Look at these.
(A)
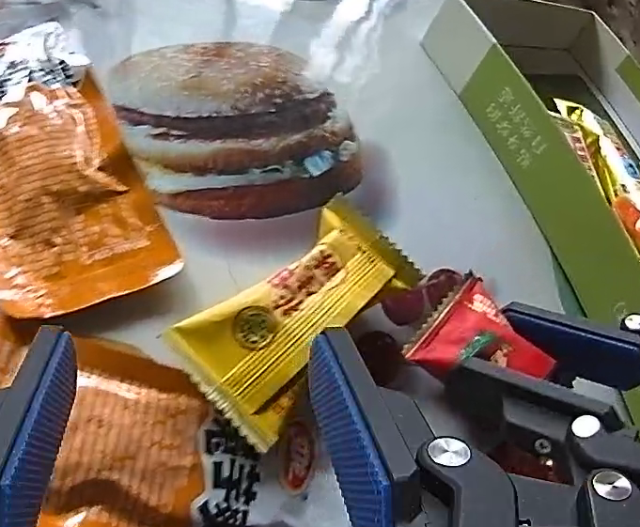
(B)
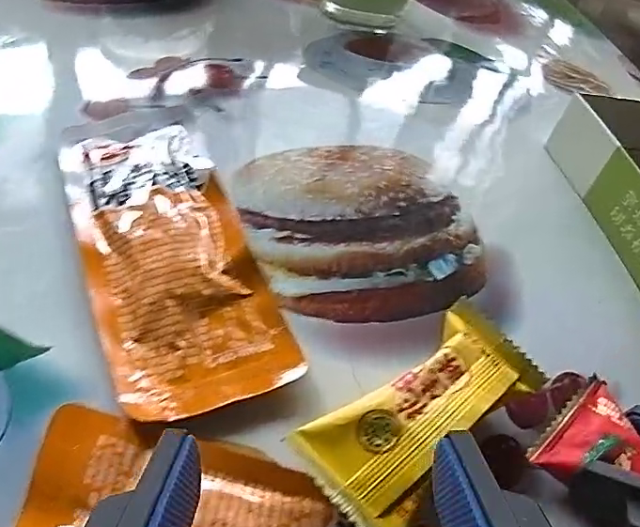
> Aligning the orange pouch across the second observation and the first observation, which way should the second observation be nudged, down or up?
Up.
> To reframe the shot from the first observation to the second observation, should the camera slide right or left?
Left.
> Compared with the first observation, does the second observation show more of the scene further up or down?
Up.
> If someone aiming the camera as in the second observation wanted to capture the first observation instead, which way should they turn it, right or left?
Right.
